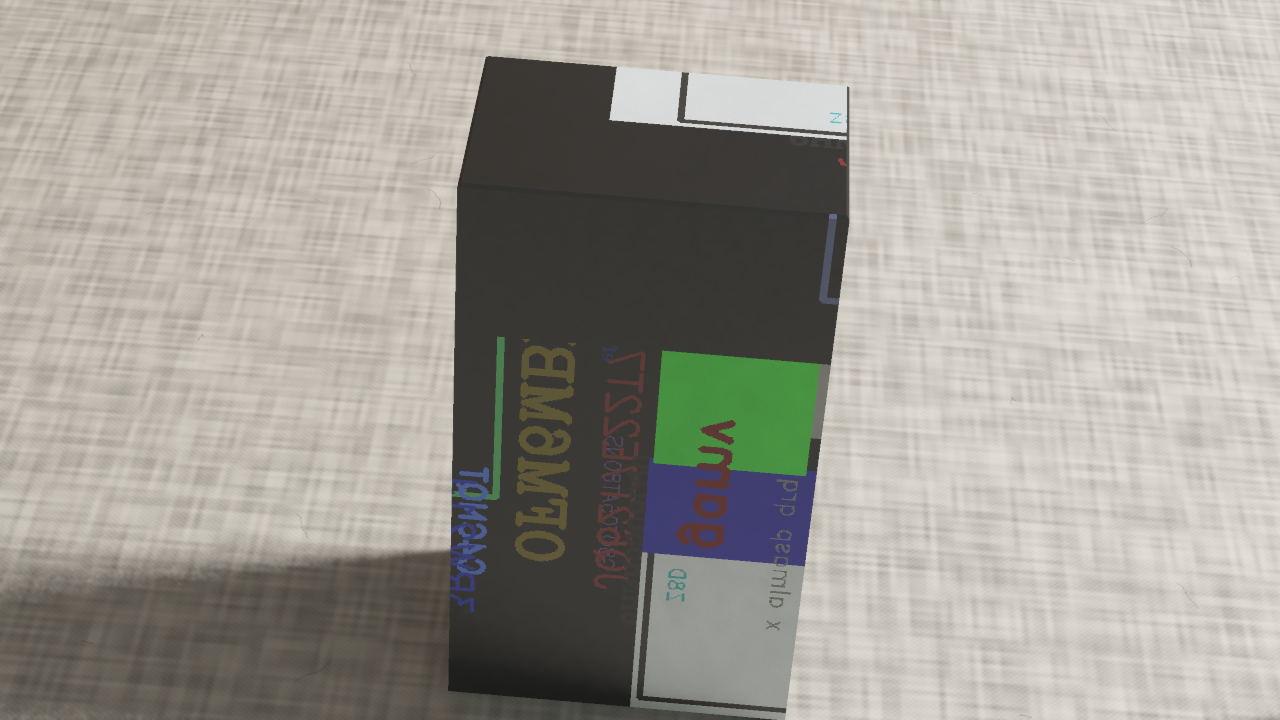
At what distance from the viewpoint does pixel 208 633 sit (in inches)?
27.92

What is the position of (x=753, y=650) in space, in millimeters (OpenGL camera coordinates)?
(30, -76, -679)

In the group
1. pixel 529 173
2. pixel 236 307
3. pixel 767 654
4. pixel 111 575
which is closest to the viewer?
pixel 529 173

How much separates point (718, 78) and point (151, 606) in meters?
0.221

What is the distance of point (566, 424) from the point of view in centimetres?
63.7

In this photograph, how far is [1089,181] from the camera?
0.916m

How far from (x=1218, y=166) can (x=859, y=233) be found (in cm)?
14.3

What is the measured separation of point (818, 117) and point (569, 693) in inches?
6.82

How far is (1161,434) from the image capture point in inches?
31.64

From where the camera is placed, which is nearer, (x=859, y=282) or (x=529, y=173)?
(x=529, y=173)

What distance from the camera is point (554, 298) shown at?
0.615 meters

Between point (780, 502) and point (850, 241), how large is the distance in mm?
245

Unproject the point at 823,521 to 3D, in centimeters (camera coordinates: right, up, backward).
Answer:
(5.4, -4.8, -76.1)

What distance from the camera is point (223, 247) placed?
854 mm

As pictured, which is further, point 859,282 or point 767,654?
point 859,282

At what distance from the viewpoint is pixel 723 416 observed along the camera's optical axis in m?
0.633

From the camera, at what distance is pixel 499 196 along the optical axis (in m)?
0.598

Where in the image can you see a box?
[640,381]
